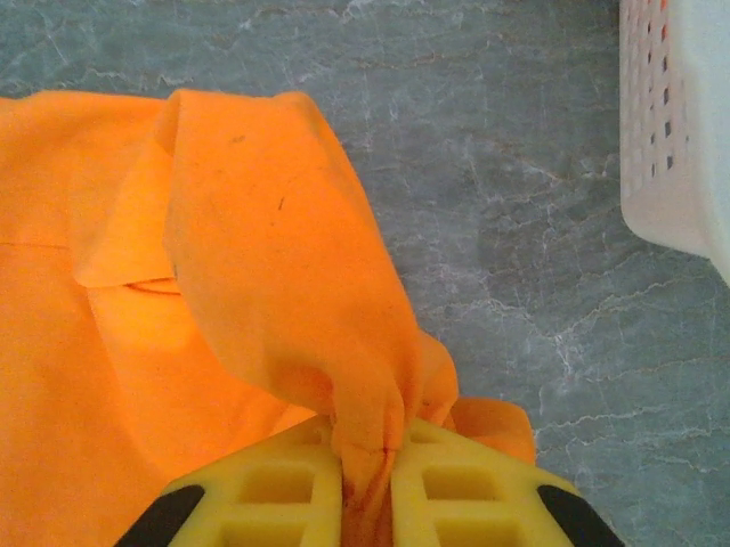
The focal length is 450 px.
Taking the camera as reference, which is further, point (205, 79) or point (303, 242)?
point (205, 79)

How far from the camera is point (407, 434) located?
0.080 meters

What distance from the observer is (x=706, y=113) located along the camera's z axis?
0.325 feet

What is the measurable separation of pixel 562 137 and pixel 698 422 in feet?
0.466

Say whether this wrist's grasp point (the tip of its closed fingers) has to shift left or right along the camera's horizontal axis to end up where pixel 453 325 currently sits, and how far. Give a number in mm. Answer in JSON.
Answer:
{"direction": "right", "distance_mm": 37}

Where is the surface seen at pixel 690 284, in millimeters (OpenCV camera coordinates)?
(146, 7, 200)

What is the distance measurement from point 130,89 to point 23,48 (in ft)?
0.181

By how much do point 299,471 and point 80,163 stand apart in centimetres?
18.5

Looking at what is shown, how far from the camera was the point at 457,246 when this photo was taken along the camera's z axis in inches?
7.98

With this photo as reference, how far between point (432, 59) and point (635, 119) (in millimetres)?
91

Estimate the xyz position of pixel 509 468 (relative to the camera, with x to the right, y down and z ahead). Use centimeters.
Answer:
(2.2, 3.1, 6.9)

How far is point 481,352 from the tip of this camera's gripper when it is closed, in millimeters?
118

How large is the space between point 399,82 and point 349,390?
0.173 meters

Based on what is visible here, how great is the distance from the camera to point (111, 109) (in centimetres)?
19.3

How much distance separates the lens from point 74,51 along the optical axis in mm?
210

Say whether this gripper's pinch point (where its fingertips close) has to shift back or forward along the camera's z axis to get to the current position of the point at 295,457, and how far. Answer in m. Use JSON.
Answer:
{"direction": "back", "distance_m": 0.021}

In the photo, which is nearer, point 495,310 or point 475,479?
point 475,479

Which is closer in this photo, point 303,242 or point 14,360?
point 303,242

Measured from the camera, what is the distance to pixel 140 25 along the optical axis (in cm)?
21.0

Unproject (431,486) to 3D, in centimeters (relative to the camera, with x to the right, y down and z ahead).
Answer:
(1.0, 3.4, 7.0)

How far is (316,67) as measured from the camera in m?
0.208

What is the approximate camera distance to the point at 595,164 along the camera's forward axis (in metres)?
0.204

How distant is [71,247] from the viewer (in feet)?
0.624

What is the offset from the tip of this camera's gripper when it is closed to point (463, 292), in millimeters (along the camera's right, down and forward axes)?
(42, -25, 108)

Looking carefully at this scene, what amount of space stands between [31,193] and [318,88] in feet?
0.450
